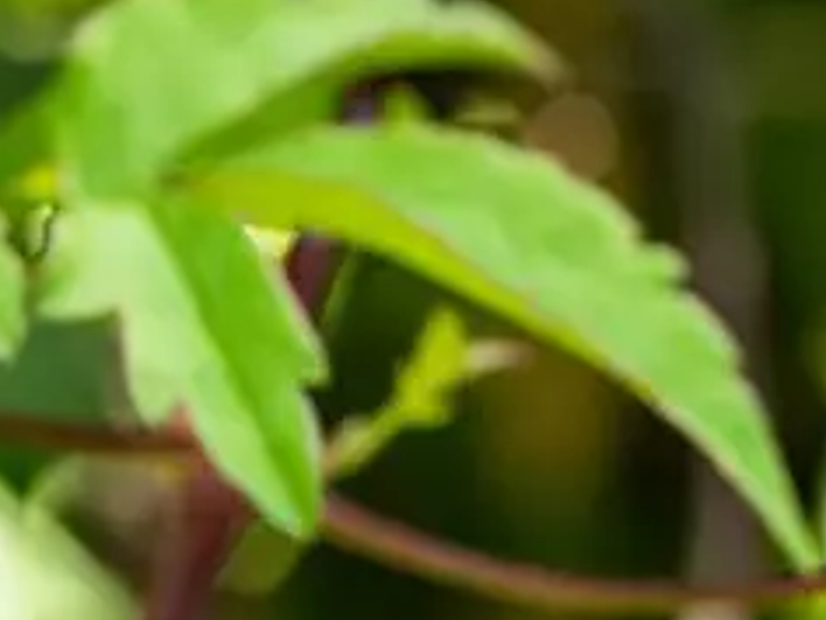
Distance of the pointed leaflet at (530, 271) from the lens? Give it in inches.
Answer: 10.3in from the camera.
